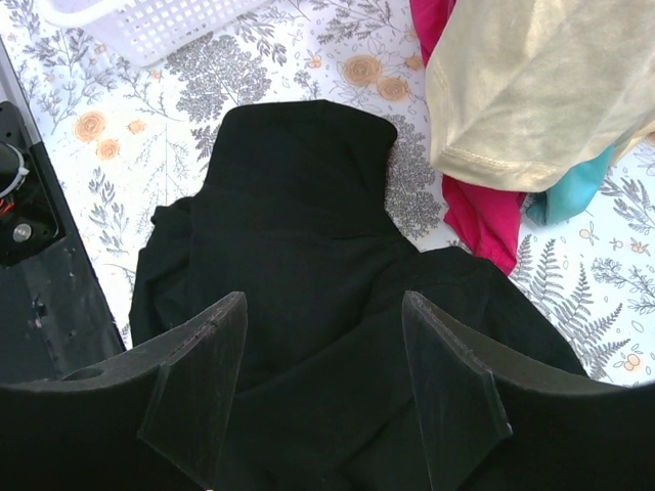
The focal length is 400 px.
Let me know the depth of the spot at (117, 251). (in inches) Round it. Write numbers in words.

fifteen inches

Can you measure the spot at (286, 431) to the spot at (288, 134)? (in inches) Round it. Write numbers in words.

ten inches

Let me know the depth of the spot at (250, 316). (in inches) Round it. Write numbers in words.

eleven inches

Please identify which of the spot at (286, 431) and the spot at (601, 95) is nearest the camera.

the spot at (601, 95)

